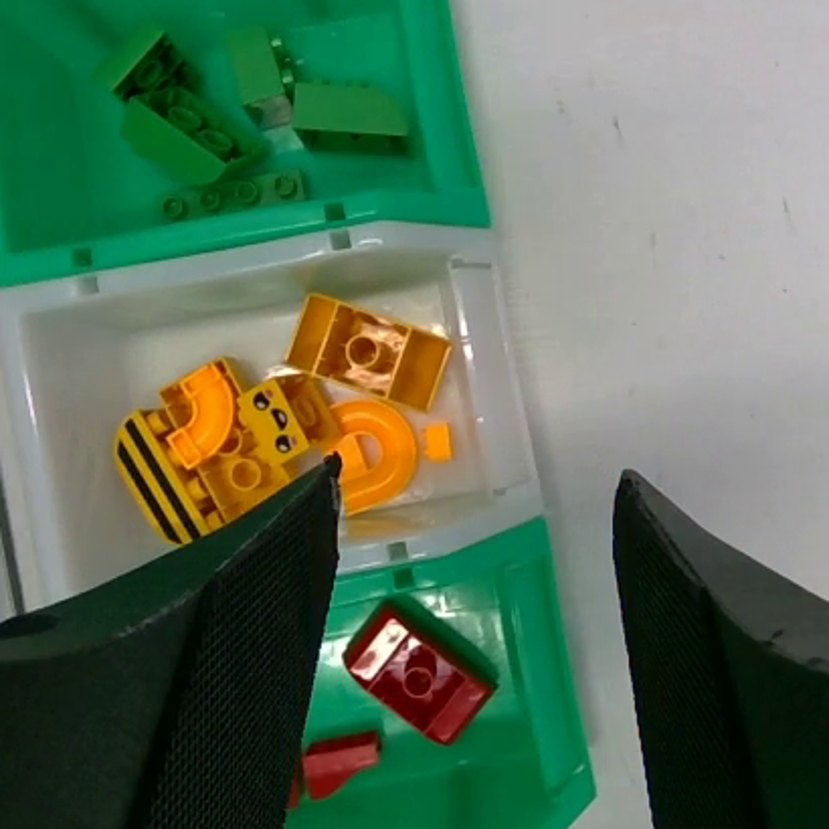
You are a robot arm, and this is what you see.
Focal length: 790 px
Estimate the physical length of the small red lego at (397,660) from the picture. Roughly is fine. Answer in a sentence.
It's about 2 in long.
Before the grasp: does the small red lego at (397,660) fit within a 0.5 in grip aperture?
no
